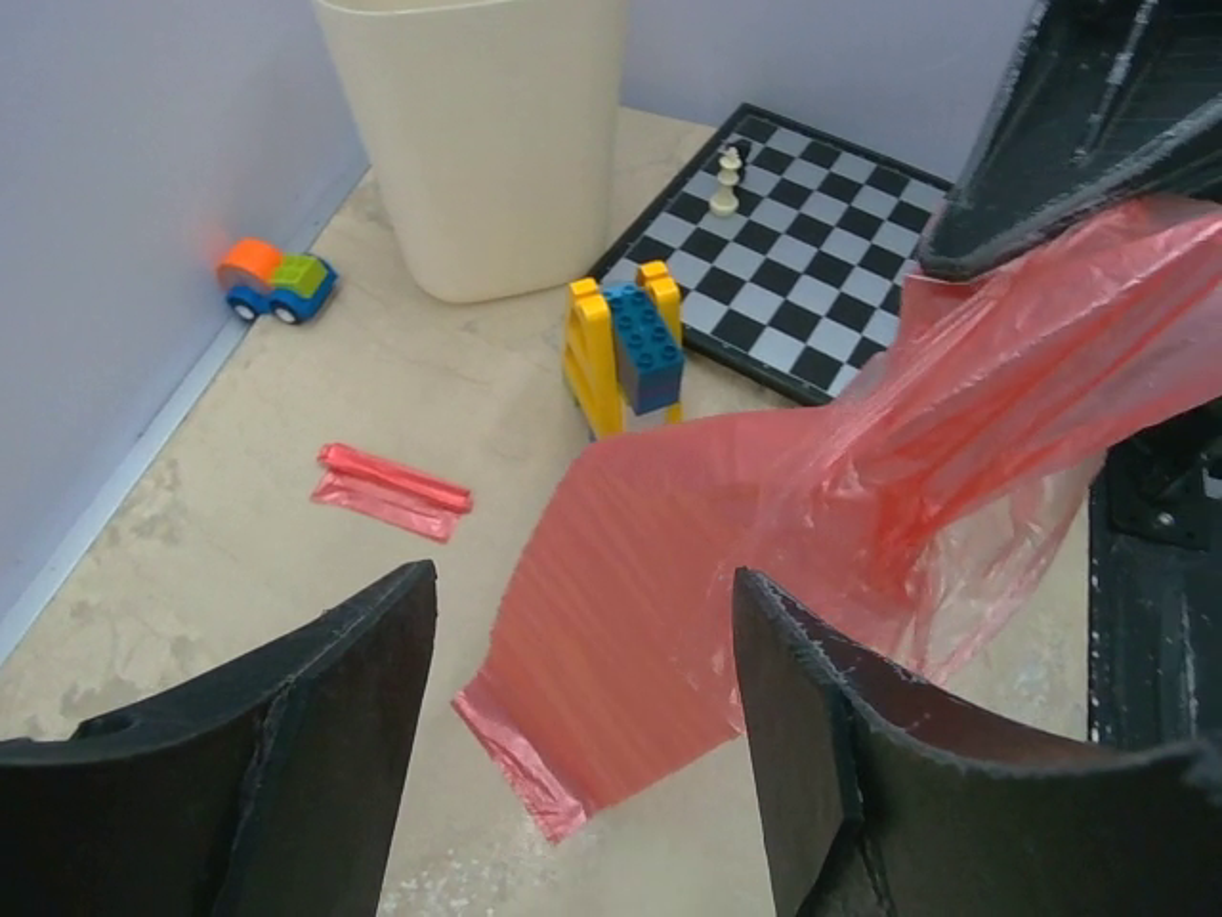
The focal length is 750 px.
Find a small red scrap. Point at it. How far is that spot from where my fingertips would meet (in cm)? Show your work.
Where the fingertips would meet: pixel (581, 587), depth ≈ 14.8 cm
Small red scrap: pixel (371, 486), depth ≈ 56.4 cm
Ahead = object depth - fingertip depth = 56.4 - 14.8 = 41.6 cm
Right of the fingertips ≈ -18.3 cm
Down from the fingertips ≈ -0.8 cm
Total distance = √(ahead² + right² + down²) = √(41.6² + (-18.3)² + (-0.8)²) = 45.5 cm
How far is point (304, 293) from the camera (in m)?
0.62
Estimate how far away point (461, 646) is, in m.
0.51
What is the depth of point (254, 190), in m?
0.65
